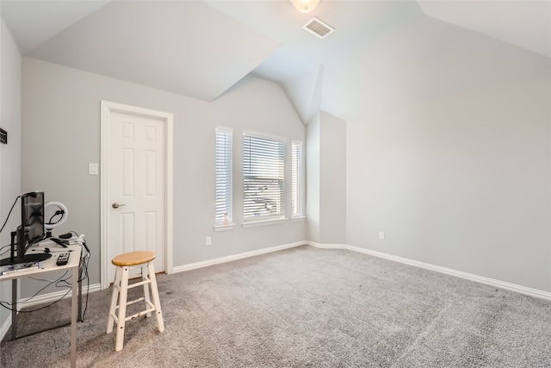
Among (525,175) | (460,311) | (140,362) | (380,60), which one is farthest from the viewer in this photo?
(380,60)

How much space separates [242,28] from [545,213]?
3775 millimetres

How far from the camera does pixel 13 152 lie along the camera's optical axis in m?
2.07

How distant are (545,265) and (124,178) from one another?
4.75 meters

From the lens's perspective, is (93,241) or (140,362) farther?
(93,241)

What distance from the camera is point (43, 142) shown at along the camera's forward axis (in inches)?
93.9

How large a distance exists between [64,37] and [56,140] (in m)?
0.97

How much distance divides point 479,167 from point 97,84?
15.0ft

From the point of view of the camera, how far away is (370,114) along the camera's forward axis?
406 centimetres

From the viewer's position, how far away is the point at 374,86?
3.58 metres

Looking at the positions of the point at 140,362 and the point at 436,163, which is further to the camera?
the point at 436,163

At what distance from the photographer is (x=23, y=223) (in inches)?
58.7

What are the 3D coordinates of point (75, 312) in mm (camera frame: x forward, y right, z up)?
(1427, -1183, -758)

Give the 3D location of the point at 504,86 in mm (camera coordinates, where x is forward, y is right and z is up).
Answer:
(2785, 2636, 1122)

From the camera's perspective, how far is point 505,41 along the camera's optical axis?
2.43 m

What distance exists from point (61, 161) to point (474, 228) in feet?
15.6

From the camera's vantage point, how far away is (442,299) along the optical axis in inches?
98.2

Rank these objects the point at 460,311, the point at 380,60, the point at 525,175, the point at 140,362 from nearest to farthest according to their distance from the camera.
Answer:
1. the point at 140,362
2. the point at 460,311
3. the point at 525,175
4. the point at 380,60

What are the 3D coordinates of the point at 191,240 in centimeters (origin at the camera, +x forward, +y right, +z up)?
(333, -116, -77)

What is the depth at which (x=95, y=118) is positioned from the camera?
2.63 meters

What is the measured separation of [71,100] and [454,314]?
14.1 feet

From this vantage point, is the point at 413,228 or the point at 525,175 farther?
the point at 413,228

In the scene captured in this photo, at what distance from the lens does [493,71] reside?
8.96 feet
